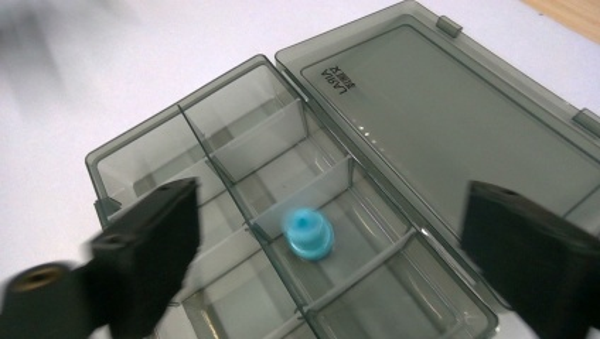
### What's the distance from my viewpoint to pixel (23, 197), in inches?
9.2 inches

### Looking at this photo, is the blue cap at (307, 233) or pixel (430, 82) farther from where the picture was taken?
Pixel (430, 82)

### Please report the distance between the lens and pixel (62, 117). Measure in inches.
10.4 inches

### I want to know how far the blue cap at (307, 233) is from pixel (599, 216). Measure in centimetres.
15.8 centimetres

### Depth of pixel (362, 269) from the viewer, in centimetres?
16.9 centimetres

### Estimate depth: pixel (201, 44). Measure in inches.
11.0 inches

